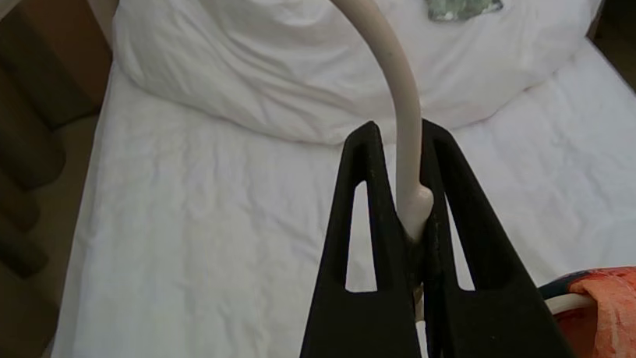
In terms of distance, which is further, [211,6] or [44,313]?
[44,313]

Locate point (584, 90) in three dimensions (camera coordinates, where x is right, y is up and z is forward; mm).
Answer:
(582, 193, 1052)

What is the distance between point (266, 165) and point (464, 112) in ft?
1.382

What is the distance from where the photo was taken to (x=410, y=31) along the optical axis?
0.920 metres

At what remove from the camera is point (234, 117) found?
1.105 metres

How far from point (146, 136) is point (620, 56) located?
1.899 metres

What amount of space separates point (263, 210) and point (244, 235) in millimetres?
63

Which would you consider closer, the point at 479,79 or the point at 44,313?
the point at 479,79

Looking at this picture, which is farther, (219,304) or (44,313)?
(44,313)

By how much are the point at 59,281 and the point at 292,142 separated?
100.9 cm

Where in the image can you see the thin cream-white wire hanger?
(393, 54)

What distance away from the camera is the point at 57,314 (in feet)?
5.123

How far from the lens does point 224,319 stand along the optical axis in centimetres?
84.4

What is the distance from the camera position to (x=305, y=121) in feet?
3.422

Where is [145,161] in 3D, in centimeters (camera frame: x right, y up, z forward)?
(-36.8, 3.8, 110.4)

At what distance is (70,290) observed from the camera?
935 mm

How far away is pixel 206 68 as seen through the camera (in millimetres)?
1090

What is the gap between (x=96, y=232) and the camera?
0.997m
